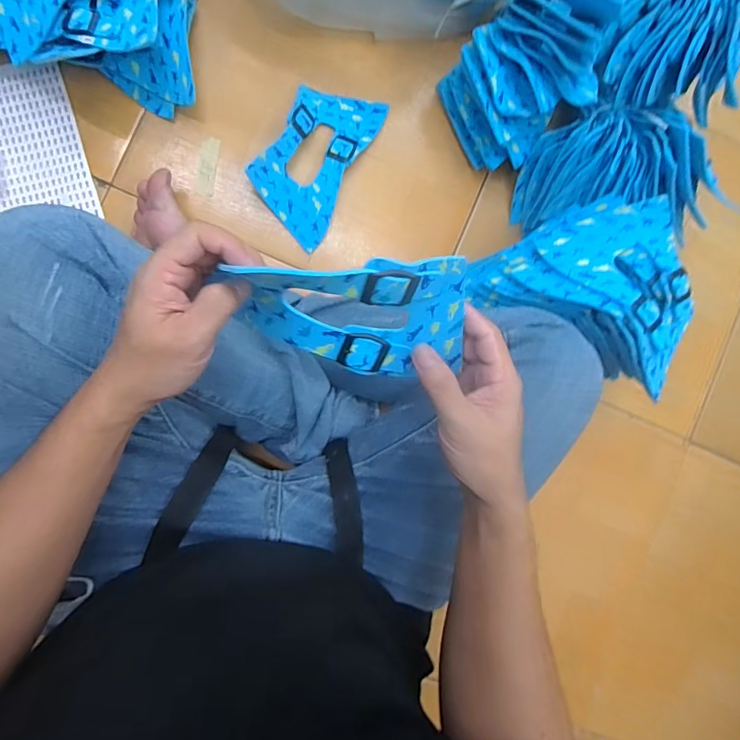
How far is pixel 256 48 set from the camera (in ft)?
1.659

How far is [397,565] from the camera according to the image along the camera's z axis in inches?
17.53

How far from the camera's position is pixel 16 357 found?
318 millimetres

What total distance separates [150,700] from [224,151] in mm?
500

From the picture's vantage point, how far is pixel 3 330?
1.013ft

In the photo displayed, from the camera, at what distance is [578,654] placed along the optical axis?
68.5 cm

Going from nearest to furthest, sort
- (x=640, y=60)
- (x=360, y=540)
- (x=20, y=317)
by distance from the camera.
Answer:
(x=20, y=317)
(x=360, y=540)
(x=640, y=60)

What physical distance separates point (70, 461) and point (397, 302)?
21.4cm

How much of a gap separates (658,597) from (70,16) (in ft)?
3.246

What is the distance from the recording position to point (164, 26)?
453 millimetres

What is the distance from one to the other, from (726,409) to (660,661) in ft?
1.198

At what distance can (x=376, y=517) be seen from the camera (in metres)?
0.439

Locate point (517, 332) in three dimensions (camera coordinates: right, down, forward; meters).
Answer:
(0.132, -0.038, 0.428)

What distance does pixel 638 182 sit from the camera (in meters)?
0.492

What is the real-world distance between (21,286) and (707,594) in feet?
2.896

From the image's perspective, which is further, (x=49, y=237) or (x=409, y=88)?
(x=409, y=88)

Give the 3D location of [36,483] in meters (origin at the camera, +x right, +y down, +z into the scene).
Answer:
(-0.191, 0.062, 0.270)

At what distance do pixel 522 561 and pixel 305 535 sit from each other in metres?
0.177

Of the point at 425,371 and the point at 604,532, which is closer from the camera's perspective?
the point at 425,371

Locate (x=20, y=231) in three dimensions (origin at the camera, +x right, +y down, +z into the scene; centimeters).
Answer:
(-24.4, -9.8, 30.7)

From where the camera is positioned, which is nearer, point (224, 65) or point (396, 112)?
point (224, 65)

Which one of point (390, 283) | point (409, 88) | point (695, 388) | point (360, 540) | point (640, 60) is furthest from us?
point (695, 388)

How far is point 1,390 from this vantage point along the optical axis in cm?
33.0
